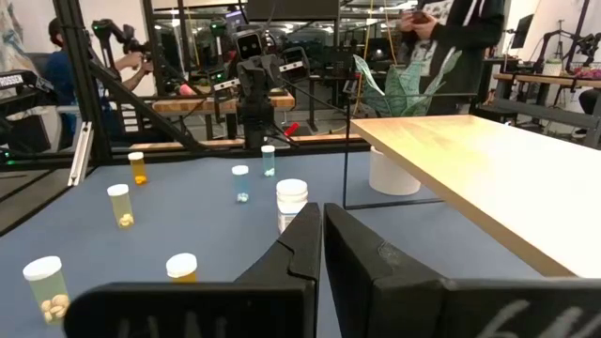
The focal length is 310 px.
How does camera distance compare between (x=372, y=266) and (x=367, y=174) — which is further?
(x=367, y=174)

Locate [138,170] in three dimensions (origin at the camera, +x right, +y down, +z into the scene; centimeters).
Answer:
(-31.8, 0.7, 60.1)

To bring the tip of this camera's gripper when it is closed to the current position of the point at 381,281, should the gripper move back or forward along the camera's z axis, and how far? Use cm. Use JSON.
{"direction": "back", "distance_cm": 5.1}

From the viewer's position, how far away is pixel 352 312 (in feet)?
0.24

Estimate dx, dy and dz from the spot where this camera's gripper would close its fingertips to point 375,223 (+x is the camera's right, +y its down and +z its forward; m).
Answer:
(0.104, 0.067, 0.347)

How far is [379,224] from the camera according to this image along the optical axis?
0.45m

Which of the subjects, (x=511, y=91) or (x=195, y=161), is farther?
(x=511, y=91)

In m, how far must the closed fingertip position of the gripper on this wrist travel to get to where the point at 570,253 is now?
0.13

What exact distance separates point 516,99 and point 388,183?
3.61 meters

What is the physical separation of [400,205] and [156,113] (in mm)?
570

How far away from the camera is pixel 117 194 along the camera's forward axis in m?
0.44

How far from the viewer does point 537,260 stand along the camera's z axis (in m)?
0.15

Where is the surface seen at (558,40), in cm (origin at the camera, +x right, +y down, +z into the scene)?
(263.5, -128.0, 305.7)

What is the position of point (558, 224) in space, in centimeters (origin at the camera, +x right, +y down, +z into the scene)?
(15.0, 3.4, 17.4)

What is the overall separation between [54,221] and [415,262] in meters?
0.58

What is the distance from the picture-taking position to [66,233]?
44.4cm

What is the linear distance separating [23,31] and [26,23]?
0.295 feet

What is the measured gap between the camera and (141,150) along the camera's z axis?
76.9cm

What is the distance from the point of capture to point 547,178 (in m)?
0.24

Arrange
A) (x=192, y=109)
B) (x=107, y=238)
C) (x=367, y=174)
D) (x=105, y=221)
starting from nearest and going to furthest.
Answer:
(x=107, y=238) → (x=105, y=221) → (x=367, y=174) → (x=192, y=109)

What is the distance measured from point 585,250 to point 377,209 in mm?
346

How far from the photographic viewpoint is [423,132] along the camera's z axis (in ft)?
1.23

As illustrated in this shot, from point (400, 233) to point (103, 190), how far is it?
54.8cm

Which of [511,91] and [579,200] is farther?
[511,91]

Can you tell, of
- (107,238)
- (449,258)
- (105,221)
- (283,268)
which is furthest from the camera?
(105,221)

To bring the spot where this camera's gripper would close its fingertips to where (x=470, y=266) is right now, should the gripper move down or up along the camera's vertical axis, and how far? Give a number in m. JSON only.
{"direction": "down", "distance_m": 0.100}

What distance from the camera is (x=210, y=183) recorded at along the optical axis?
60.6 centimetres
